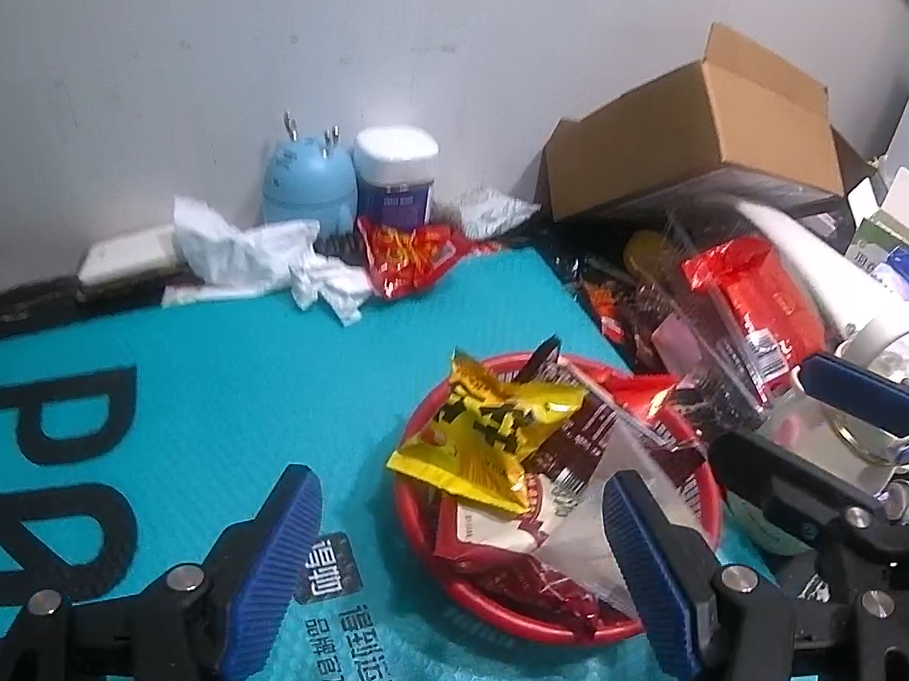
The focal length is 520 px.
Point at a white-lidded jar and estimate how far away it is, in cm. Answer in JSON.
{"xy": [391, 158], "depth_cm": 41.3}
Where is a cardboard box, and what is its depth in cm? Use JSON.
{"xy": [737, 120], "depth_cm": 33.4}
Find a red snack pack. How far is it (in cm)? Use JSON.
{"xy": [406, 264], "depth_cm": 40.7}
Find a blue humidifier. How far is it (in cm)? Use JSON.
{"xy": [307, 180], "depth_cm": 39.0}
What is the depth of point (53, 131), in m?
0.32
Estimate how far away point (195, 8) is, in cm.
30.9
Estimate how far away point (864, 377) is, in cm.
14.7
